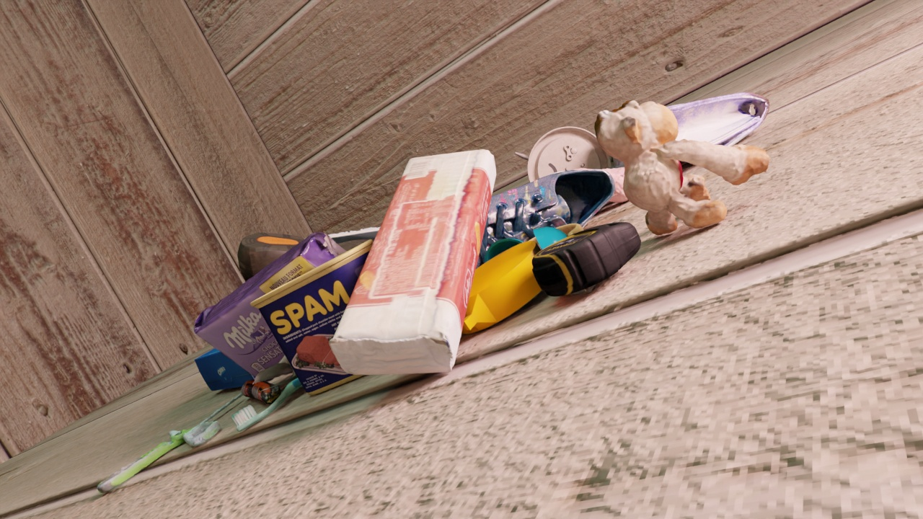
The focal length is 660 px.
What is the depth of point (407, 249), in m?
0.461
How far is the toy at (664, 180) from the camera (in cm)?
45.0
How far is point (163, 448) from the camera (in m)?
0.649
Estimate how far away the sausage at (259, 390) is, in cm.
66.2
